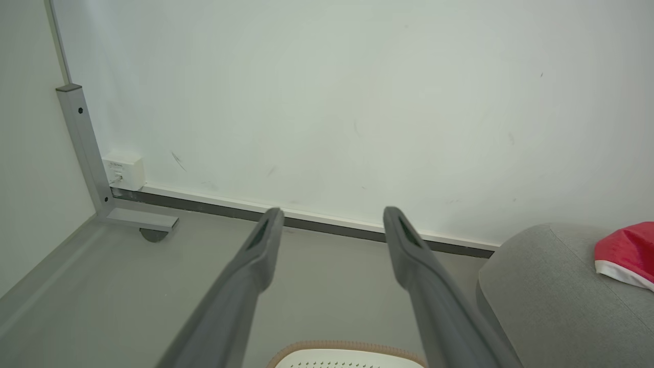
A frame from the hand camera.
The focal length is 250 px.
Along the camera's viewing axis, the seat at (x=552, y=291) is 46.2 centimeters out.
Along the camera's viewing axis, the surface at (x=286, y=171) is 72.6 centimeters out.
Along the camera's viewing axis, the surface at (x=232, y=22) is 52.9 centimeters out.
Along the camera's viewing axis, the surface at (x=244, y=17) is 52.4 centimeters out.
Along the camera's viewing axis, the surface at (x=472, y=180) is 74.2 centimeters out.
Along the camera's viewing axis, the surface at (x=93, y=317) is 48.6 centimeters out.
